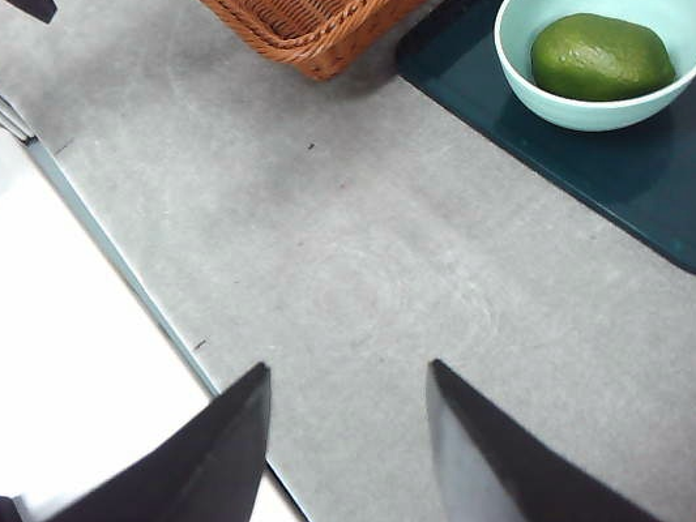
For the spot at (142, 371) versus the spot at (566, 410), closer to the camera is the spot at (566, 410).
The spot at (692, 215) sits 33.5 centimeters from the camera.
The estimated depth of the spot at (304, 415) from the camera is 34.6 centimeters.
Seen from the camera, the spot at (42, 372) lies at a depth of 39.7 centimeters.
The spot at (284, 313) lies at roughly 37.4 centimeters from the camera.
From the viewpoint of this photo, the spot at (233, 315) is 38.3 centimeters away.
